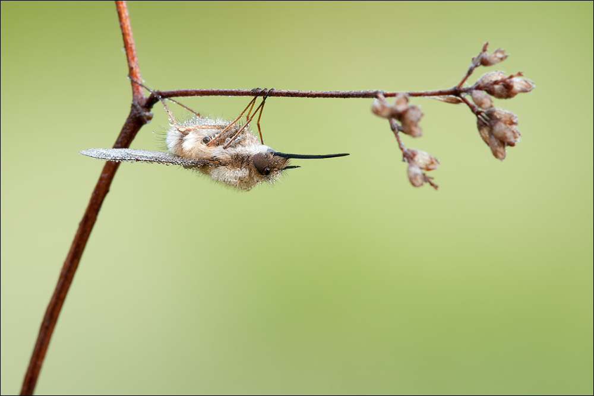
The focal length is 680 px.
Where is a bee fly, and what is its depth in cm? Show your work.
Pixel: (215, 150)
Edges: (82, 150), (346, 155)
Apparent size = sqrt((346 - 82)^2 + (155 - 150)^2) = 264 px
Real size: about 2.5 cm
Depth = focal length * real size / apparent size = 680 * 2.5 / 264 = 6.4 cm
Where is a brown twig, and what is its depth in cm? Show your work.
Pixel: (297, 94)
Edges: (148, 98), (468, 91)
Apparent size = sqrt((468 - 148)^2 + (98 - 91)^2) = 320 px
Real size: about 2.4 cm
Depth = focal length * real size / apparent size = 680 * 2.4 / 320 = 5.1 cm
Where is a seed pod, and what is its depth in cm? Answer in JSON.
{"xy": [504, 125], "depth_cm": 4.7}
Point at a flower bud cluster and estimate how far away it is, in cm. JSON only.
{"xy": [503, 85], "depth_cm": 4.7}
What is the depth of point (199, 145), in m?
0.06
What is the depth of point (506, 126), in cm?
4.7
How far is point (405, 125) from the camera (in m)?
0.05
